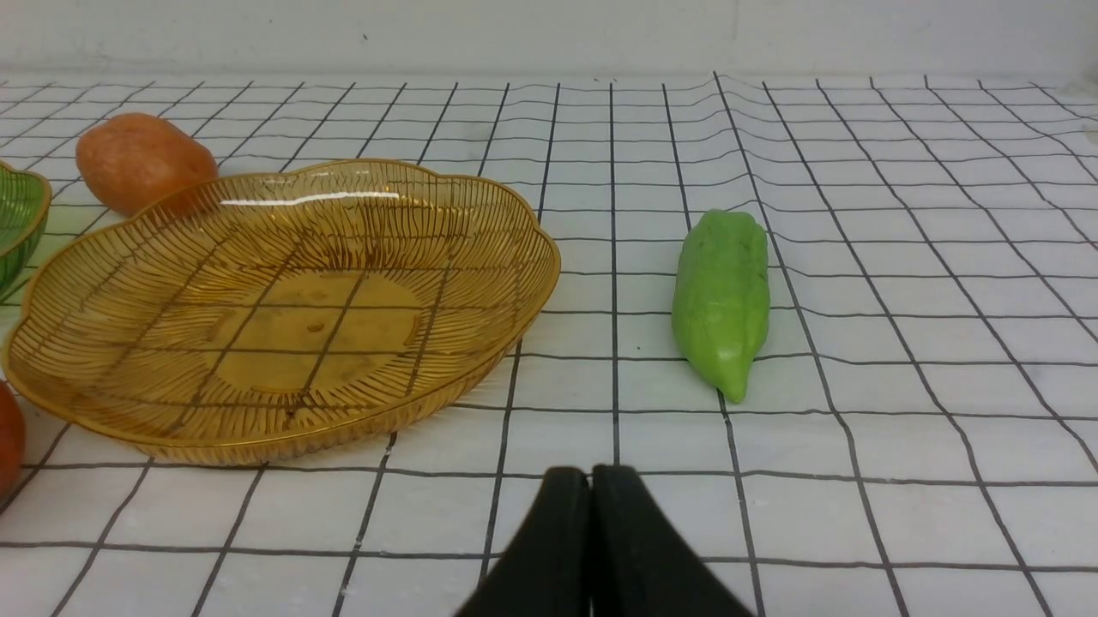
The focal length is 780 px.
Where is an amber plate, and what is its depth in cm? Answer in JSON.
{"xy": [261, 324], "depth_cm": 40.4}
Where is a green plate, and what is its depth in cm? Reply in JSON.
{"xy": [24, 187], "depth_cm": 45.7}
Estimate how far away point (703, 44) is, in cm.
70.5
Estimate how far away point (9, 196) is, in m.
0.459
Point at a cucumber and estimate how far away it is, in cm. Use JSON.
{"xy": [722, 288], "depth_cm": 35.5}
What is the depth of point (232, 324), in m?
0.404
